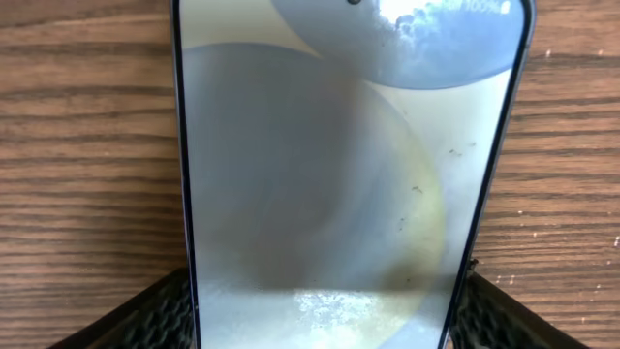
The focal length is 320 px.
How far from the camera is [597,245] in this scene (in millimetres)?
94

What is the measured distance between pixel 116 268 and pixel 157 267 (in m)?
0.013

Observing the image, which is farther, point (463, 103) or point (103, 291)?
point (103, 291)

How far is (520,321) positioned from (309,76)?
70 mm

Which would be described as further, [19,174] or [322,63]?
[19,174]

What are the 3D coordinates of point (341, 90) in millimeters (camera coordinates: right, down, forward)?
(7, -18, 68)

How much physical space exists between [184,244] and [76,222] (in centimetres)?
3.2

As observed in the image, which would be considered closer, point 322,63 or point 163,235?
point 322,63

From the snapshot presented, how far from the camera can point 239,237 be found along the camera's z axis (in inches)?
3.14

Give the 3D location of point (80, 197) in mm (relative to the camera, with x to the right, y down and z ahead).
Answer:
(-66, 6, 89)

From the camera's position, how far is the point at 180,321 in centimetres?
6.7

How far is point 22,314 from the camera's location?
102mm

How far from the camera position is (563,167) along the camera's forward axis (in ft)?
0.281

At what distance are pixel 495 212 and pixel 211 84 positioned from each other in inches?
3.29

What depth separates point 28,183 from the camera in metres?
0.087

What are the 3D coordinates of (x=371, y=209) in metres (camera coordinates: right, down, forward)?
(0.015, 0.009, 0.077)

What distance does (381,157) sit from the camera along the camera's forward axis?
0.073 meters

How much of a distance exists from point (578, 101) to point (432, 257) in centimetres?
5.5

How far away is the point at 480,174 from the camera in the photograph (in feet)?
0.245

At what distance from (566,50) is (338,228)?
7.0cm

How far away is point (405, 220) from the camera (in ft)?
0.256
